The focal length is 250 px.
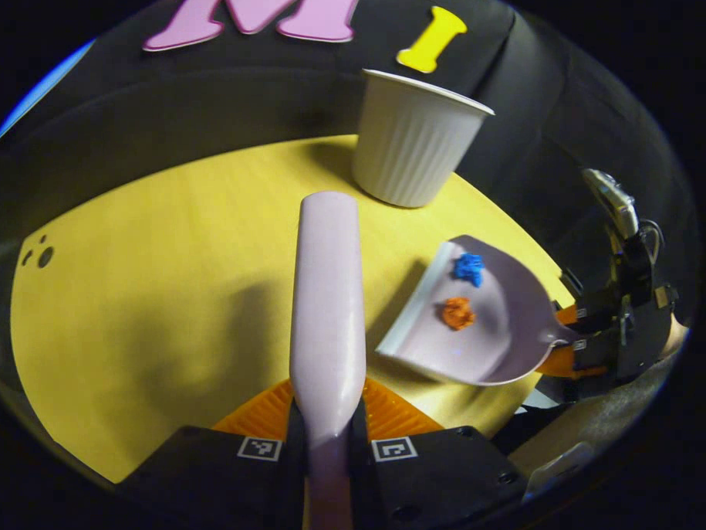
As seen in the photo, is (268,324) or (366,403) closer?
(366,403)

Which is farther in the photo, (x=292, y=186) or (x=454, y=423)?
(x=292, y=186)

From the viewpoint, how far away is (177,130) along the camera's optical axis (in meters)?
0.28

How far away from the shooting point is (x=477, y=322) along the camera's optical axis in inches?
11.58

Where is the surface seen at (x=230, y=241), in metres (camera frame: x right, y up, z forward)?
(-0.169, 0.038, 0.311)

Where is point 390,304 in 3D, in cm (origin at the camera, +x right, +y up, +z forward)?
(4.9, -5.6, 30.7)

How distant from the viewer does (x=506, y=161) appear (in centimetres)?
63.1

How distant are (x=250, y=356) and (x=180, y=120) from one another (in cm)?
43.2

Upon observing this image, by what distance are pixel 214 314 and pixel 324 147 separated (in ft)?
1.57

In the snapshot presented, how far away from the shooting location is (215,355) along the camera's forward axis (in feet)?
0.71

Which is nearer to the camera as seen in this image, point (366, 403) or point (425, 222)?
point (366, 403)

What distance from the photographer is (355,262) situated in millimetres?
135

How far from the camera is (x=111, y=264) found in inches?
9.26

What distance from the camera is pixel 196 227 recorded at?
1.024 ft

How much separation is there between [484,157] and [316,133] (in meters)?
0.55

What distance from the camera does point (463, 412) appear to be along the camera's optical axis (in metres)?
0.23

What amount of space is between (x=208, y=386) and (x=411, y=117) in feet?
1.49

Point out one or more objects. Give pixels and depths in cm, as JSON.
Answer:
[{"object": "lilac small broom", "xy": [328, 292], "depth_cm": 12.3}]
